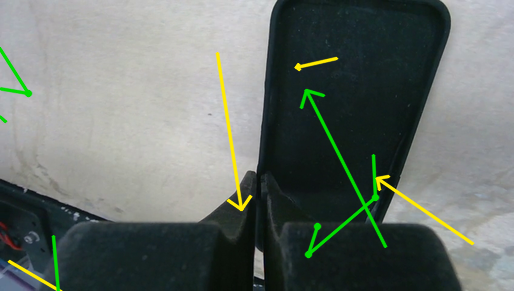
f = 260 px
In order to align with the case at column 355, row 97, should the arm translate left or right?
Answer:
Right
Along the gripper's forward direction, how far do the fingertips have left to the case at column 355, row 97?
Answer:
2.3 cm
